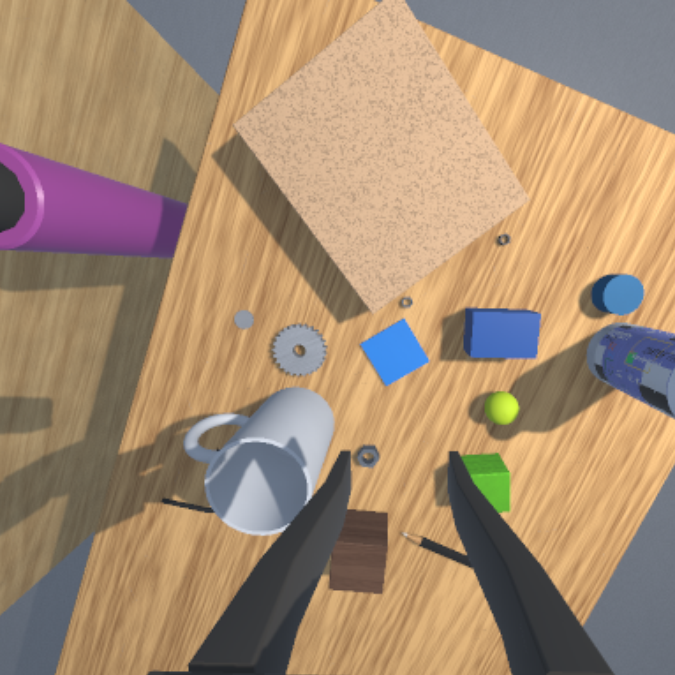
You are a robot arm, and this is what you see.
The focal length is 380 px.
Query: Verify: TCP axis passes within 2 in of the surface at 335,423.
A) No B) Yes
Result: A) No
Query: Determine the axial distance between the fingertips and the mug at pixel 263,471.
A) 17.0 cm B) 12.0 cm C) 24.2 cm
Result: A) 17.0 cm
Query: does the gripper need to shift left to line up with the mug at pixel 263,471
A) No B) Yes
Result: B) Yes
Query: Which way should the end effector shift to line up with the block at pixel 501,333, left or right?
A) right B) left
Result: A) right
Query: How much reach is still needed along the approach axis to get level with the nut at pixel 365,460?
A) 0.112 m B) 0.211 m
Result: B) 0.211 m
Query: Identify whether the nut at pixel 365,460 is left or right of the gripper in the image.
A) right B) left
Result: B) left
